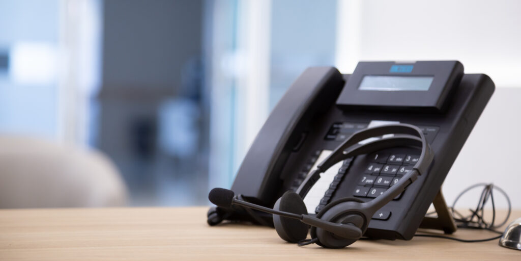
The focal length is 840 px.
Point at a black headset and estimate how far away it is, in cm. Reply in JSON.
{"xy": [341, 210], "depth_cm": 62.4}
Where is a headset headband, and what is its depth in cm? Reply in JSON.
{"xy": [372, 146], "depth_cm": 70.2}
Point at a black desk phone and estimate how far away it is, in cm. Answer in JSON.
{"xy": [349, 114], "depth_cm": 75.8}
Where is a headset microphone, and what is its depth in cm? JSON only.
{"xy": [309, 219], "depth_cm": 61.0}
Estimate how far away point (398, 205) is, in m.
0.647
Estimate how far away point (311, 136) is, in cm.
77.2
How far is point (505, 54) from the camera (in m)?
1.090
